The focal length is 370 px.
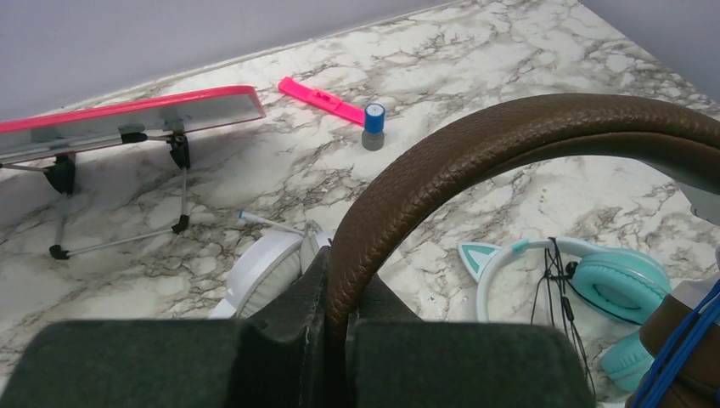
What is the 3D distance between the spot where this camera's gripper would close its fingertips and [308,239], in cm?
21.4

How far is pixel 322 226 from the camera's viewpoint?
46.3 centimetres

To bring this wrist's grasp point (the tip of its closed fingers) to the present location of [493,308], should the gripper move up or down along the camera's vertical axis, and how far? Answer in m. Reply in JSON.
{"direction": "down", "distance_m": 0.095}

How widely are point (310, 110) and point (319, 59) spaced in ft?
0.401

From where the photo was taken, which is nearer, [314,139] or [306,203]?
[306,203]

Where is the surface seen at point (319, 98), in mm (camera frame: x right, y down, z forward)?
(-68, -170, 567)

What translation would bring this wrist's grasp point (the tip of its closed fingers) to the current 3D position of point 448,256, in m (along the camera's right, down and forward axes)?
(0.111, 0.039, 0.296)

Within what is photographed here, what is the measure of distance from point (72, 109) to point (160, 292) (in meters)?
0.371

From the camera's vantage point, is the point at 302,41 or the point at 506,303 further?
the point at 302,41

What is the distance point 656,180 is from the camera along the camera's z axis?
51.0 centimetres

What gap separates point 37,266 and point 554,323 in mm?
600

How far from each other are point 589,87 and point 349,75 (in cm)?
40.1

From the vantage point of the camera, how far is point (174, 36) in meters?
0.567

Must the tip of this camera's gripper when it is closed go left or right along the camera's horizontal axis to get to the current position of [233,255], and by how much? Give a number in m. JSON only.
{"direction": "left", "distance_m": 0.149}

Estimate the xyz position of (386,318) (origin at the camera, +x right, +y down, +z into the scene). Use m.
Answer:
(0.005, 0.023, 0.077)

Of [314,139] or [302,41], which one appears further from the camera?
[302,41]

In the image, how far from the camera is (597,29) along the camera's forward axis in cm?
69.1

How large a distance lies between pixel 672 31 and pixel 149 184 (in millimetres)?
889

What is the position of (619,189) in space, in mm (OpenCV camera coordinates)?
(353, -25, 501)

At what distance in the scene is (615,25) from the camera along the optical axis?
711mm

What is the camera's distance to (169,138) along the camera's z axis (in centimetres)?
48.4

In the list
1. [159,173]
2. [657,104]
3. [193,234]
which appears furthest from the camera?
[159,173]

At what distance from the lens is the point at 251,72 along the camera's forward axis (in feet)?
2.007

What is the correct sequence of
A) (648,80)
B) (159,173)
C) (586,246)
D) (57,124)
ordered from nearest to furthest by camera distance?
(57,124) → (586,246) → (159,173) → (648,80)

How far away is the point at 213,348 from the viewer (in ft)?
0.104

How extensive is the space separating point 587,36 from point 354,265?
2.625 ft

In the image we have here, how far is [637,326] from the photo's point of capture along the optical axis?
40.2 centimetres
